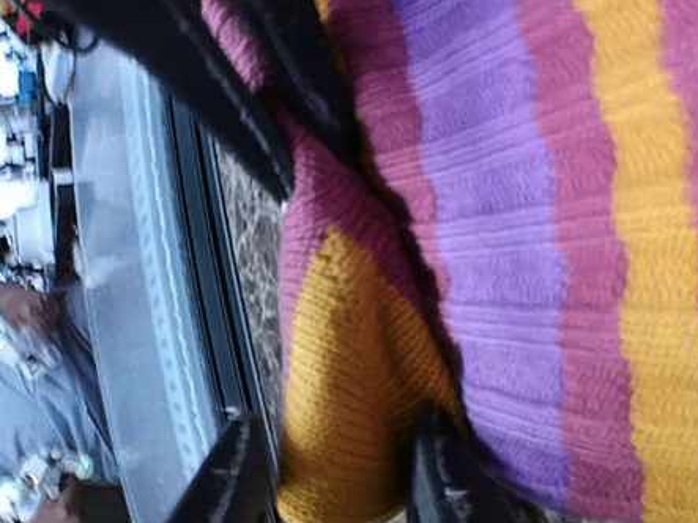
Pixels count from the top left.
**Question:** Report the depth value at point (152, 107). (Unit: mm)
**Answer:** That's 239 mm.

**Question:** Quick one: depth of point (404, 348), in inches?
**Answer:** Roughly 3.2 in.

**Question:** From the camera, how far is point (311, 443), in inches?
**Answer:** 3.1 in, roughly.

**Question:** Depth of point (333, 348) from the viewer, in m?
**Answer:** Estimated at 0.078 m.

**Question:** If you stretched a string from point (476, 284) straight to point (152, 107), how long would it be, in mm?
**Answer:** approx 214 mm

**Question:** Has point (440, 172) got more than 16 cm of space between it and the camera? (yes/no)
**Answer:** No.

